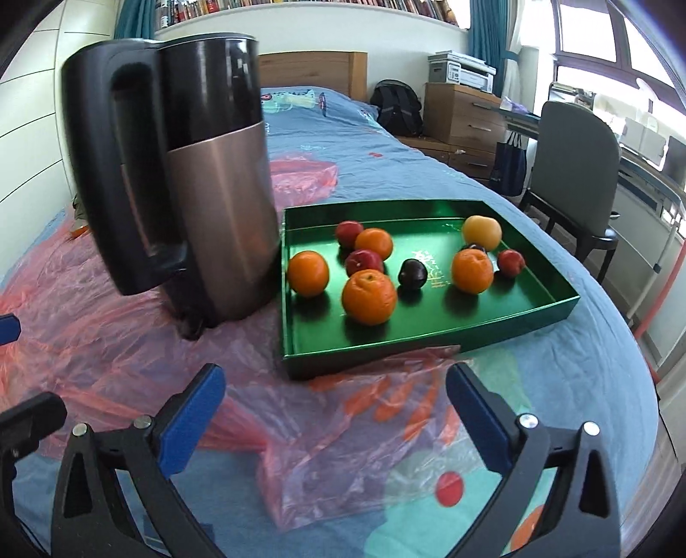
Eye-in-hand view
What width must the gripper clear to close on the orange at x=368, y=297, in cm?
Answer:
~4.3 centimetres
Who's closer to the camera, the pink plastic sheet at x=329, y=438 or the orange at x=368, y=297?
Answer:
the pink plastic sheet
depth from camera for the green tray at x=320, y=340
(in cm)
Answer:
~20.6 centimetres
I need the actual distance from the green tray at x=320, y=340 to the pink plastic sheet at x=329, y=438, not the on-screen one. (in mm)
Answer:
~83 millimetres
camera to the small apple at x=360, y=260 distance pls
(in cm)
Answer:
~23.5 centimetres
